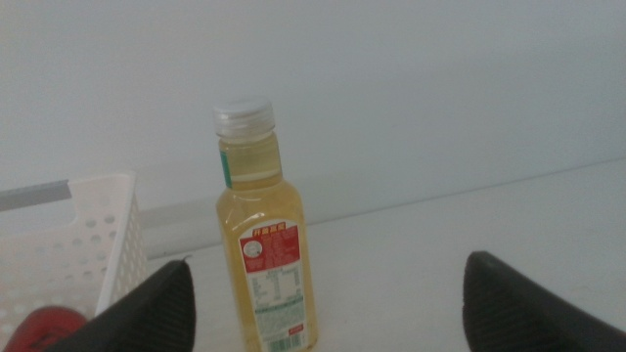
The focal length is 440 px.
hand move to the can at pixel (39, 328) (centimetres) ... left 20.0, down 14.7, forward 15.7
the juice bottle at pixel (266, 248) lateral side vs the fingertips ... left
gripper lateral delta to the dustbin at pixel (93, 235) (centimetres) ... left 19.3
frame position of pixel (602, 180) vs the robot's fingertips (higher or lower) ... higher
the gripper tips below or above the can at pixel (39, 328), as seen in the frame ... above
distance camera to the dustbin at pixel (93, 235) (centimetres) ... 38.3
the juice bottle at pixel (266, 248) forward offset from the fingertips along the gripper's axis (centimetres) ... 16.5
